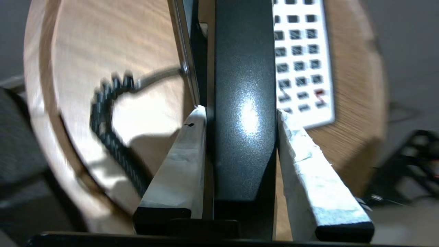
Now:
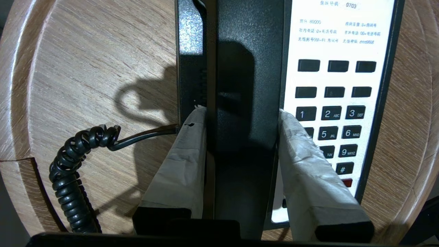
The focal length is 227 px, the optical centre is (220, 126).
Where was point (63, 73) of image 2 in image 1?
[80, 38]
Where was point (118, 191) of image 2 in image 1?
[138, 136]
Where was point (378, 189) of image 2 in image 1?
[349, 114]
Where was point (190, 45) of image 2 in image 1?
out of view
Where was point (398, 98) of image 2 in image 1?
[340, 40]
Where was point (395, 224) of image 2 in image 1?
[373, 142]
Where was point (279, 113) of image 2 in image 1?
on the gripper
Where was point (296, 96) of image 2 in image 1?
hidden
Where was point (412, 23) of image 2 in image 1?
out of view
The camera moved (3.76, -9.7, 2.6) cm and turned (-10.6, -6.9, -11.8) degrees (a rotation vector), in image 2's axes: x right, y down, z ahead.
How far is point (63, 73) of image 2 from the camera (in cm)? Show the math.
In image 1: (80, 38)
Lens distortion: small
Corrected for the turn = (80, 38) rotated by (10.6, 6.9, 11.8) degrees = (129, -33)
Shift in y = -33 - 73 = -106 px
Pixels from centre = -33 - 126 = -159 px
Depth = (focal length × move down - pixels from centre × move ahead) / shift = (227 × (-9.7) - (-159) × 2.6) / (-106) = (-2201.9 - (-413.4)) / (-106) = -1788.5 / (-106) = 16.9 cm
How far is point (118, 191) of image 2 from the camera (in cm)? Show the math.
In image 1: (138, 136)
Lens distortion: small
Corrected for the turn = (138, 136) rotated by (10.6, 6.9, 11.8) degrees = (171, 80)
Shift in y = 80 - 191 = -111 px
Pixels from centre = 80 - 126 = -46 px
Depth = (focal length × move down - pixels from centre × move ahead) / shift = (227 × (-9.7) - (-46) × 2.6) / (-111) = (-2201.9 - (-119.6)) / (-111) = -2082.3 / (-111) = 18.8 cm
